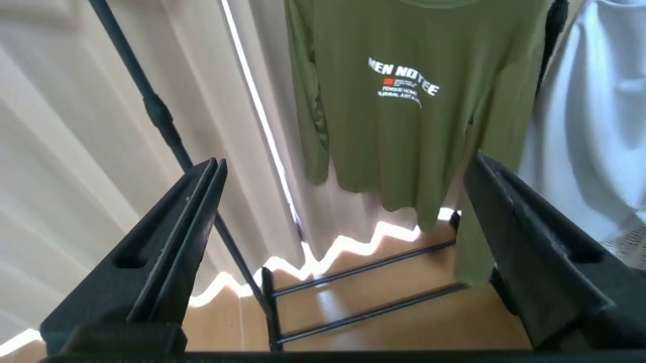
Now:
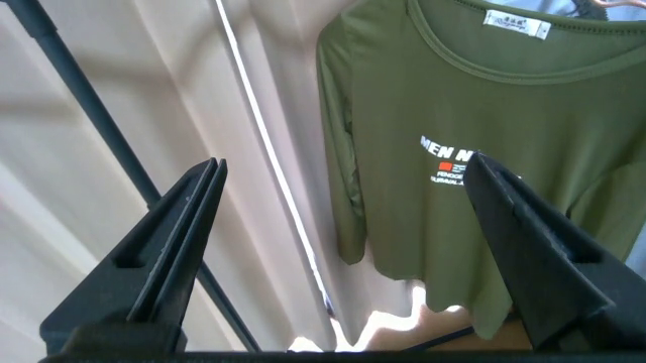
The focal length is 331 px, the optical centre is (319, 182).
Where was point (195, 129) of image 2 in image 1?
[181, 49]
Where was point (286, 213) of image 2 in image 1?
[261, 132]
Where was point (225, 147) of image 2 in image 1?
[208, 69]
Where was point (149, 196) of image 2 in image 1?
[147, 89]
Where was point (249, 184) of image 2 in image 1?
[229, 104]
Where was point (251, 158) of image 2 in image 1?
[230, 79]
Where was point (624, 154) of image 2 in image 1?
[503, 62]
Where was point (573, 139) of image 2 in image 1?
[470, 51]
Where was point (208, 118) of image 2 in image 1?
[193, 39]
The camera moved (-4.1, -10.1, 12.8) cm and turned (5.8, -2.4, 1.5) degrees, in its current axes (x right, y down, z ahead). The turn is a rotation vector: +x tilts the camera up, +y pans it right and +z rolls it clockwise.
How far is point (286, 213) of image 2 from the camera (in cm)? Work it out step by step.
Same point in image 1: (261, 132)
Lens distortion: small
With the camera's turn undone = (261, 132) rotated by (-5.8, 2.4, -1.5) degrees = (275, 167)
Disparity in y = 167 - 213 = -46 px
Pixels from centre = 167 - 182 = -15 px
Depth = (focal length * move down - pixels from centre * move ahead) / disparity = (331 * (-10.1) - (-15) * 12.8) / (-46) = (-3343.1 - (-192)) / (-46) = -3151.1 / (-46) = 68.5 cm
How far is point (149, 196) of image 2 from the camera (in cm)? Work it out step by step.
Same point in image 1: (147, 89)
Lens distortion: small
With the camera's turn undone = (147, 89) rotated by (-5.8, 2.4, -1.5) degrees = (166, 130)
Disparity in y = 130 - 196 = -66 px
Pixels from centre = 130 - 182 = -52 px
Depth = (focal length * move down - pixels from centre * move ahead) / disparity = (331 * (-10.1) - (-52) * 12.8) / (-66) = (-3343.1 - (-665.6)) / (-66) = -2677.5 / (-66) = 40.6 cm
